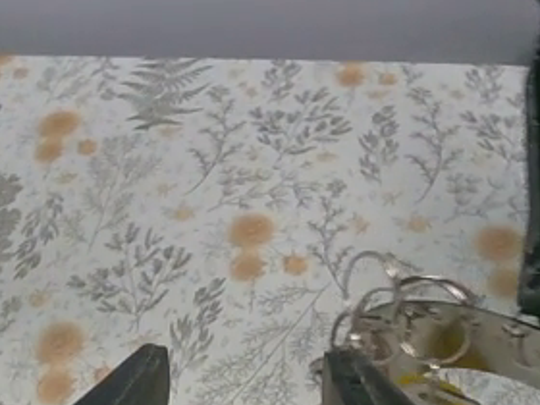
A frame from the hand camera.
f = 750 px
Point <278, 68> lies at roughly 80.1 centimetres from the camera.
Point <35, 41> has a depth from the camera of 93.0 centimetres.
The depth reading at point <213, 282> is 60.3 centimetres.
